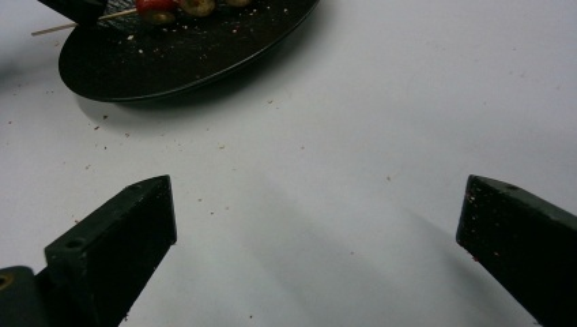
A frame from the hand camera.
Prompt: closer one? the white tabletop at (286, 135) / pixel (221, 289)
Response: pixel (221, 289)

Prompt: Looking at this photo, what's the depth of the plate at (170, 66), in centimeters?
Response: 20.0

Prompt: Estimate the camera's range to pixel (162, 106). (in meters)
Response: 0.194

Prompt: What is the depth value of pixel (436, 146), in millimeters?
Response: 133

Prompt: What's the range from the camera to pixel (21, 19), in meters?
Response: 0.360

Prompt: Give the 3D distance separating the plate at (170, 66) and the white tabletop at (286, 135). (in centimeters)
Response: 10.4

